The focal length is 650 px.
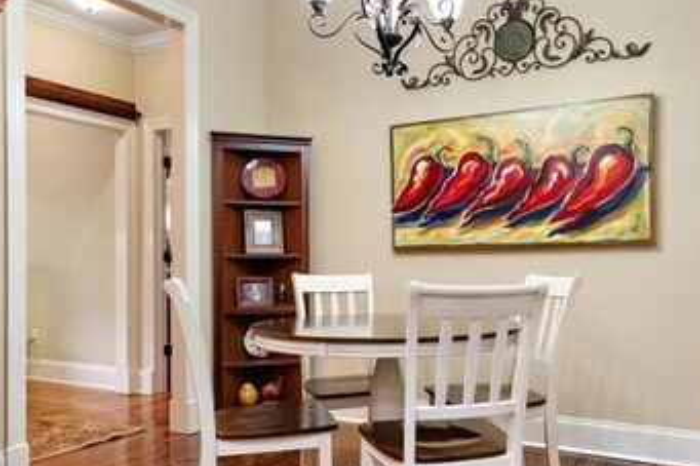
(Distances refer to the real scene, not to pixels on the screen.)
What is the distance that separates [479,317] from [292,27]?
3.22 metres

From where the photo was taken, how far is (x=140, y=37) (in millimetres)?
5478

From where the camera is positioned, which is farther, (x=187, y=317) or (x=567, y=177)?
(x=567, y=177)

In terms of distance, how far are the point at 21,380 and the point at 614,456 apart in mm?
2854

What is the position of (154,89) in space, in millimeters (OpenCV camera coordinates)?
(-1537, -1151, 5475)

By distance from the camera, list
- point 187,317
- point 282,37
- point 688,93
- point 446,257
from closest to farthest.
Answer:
point 187,317 < point 688,93 < point 446,257 < point 282,37

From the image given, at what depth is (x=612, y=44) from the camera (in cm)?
323

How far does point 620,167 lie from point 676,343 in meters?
0.93

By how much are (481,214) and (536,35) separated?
1.02 meters

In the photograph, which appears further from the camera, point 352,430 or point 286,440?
point 352,430

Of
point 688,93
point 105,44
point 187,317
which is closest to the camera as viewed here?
point 187,317

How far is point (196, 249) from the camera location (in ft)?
13.1

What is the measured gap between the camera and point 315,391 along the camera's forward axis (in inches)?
111

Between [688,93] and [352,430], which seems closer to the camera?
[688,93]

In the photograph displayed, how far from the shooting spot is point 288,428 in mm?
2229

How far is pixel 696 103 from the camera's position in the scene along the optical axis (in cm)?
299

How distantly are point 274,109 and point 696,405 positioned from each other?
3187 millimetres

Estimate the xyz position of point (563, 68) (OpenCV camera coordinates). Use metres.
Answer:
(1.16, -0.88, 3.38)

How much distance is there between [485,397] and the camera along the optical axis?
112 inches

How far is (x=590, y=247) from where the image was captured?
3267 millimetres

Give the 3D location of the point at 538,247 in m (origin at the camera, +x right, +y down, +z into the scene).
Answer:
(1.04, 0.08, 3.43)

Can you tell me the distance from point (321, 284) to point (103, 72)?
3.09m

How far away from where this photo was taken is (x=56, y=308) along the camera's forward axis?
19.1ft
